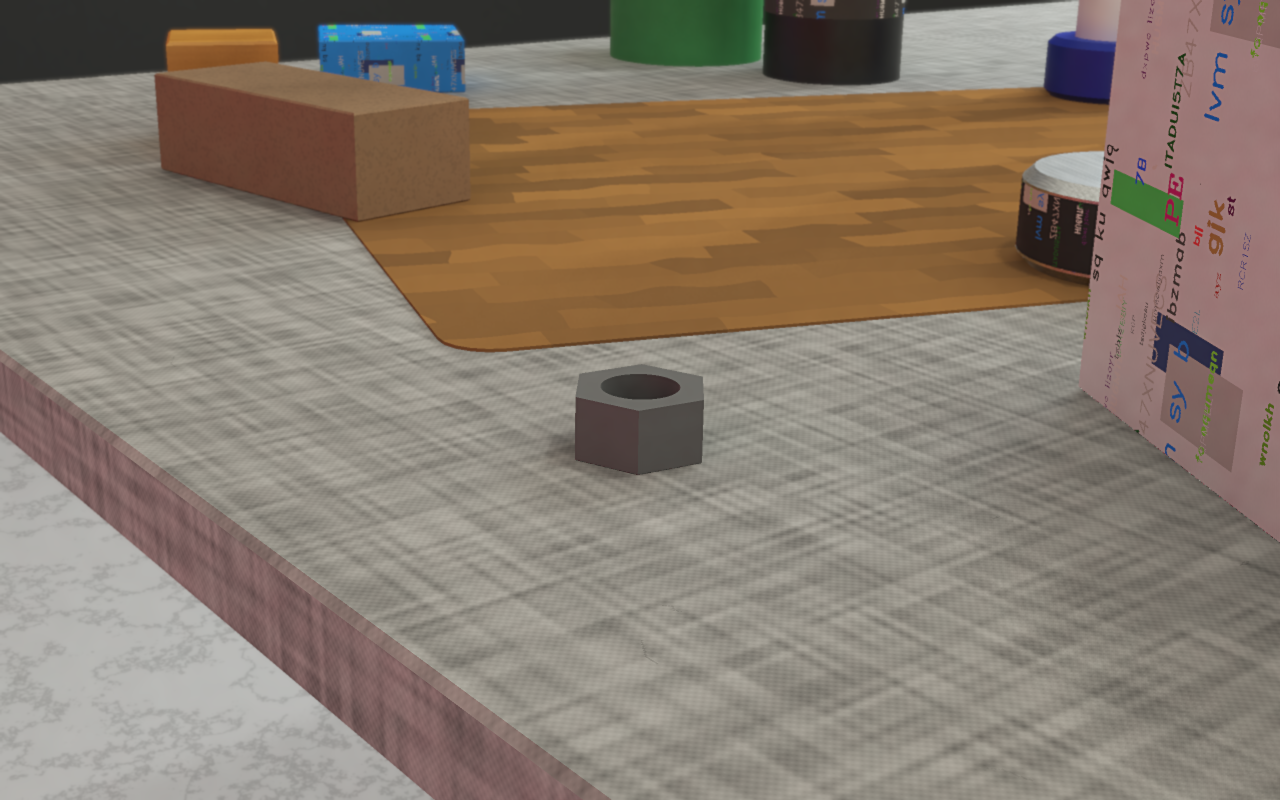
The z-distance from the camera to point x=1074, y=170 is 60.2 cm.
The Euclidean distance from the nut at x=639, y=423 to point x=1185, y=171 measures 15.0 cm.
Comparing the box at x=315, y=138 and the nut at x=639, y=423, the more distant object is the box.
